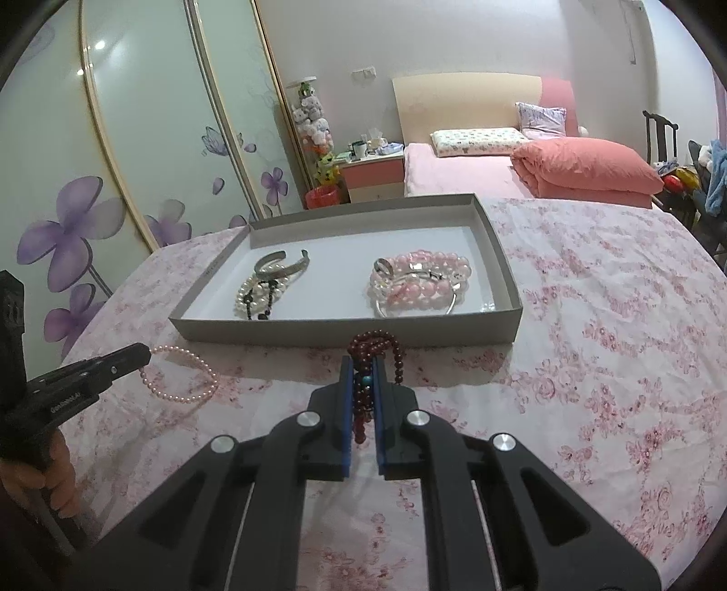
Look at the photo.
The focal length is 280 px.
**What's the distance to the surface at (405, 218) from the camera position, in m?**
0.339

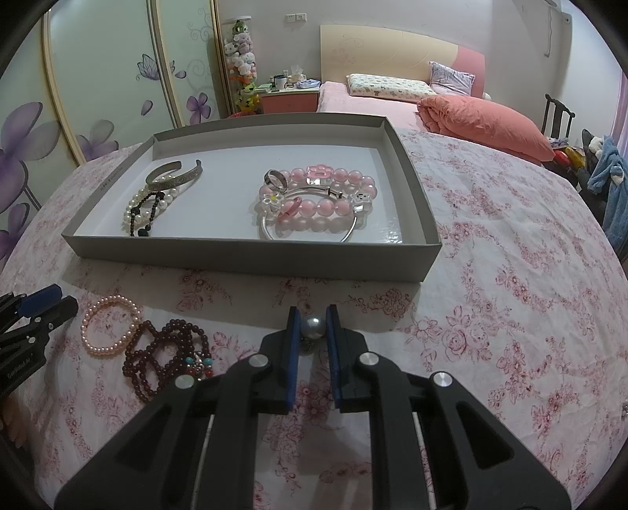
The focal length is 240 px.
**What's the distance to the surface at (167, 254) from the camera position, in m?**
0.137

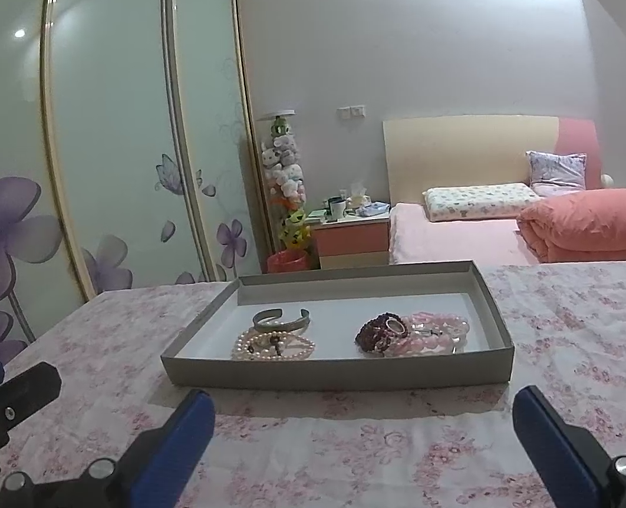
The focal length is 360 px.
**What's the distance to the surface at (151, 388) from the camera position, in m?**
0.337

